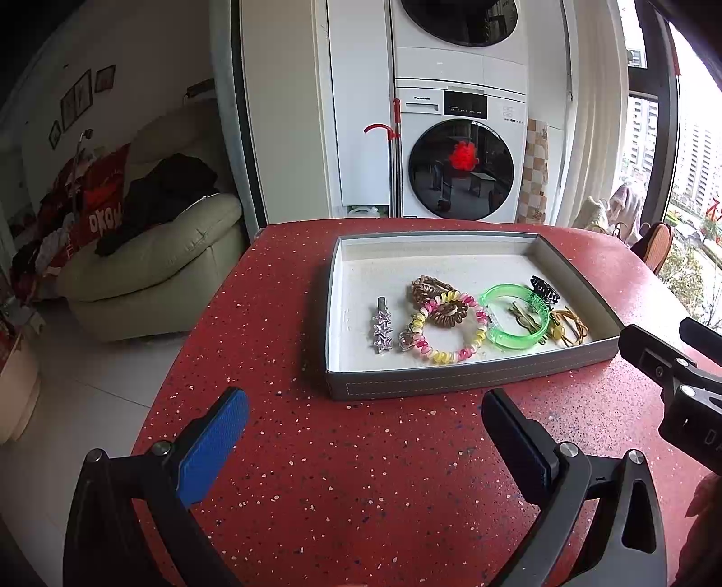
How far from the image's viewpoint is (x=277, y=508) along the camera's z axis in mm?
141

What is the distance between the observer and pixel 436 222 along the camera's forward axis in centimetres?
45.6

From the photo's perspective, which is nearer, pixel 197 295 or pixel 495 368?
pixel 495 368

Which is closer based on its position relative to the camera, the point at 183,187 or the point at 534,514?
the point at 534,514

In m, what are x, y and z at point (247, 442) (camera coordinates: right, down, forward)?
(-0.087, 0.100, 0.179)

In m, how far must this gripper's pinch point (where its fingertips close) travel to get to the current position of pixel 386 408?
0.080

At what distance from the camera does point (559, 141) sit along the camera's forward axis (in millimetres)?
1012

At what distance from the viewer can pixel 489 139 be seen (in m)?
0.960

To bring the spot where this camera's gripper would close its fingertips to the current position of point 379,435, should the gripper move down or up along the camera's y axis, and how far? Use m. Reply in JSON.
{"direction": "down", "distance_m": 0.054}

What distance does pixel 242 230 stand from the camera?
1.072 m

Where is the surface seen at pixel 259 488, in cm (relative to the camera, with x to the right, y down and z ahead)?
(-7.1, 12.2, 15.1)

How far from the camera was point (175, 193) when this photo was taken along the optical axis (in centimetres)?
88.0

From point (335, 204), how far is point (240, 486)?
106.5 centimetres

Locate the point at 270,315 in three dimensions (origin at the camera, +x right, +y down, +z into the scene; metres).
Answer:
(-0.101, 0.007, 0.291)

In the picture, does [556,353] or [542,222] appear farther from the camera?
[542,222]

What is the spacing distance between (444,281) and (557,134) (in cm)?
146.2

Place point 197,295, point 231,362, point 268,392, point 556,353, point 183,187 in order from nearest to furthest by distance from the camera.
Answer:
point 556,353 < point 268,392 < point 231,362 < point 197,295 < point 183,187

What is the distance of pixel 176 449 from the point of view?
0.203 ft

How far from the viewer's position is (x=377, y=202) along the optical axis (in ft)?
4.114

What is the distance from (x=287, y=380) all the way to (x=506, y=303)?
235mm

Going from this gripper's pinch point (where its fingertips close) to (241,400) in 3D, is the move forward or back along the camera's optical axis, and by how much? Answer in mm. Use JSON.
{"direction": "back", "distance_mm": 29}

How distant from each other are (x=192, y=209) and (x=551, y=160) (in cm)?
168.5

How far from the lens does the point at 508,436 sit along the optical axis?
8.1cm

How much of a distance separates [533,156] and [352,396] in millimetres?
1411

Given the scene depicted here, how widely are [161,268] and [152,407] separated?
28.59 inches

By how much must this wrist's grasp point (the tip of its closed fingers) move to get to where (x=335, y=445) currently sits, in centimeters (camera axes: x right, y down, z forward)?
(-2.0, 6.0, 4.7)

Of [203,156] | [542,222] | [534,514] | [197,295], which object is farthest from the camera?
[542,222]
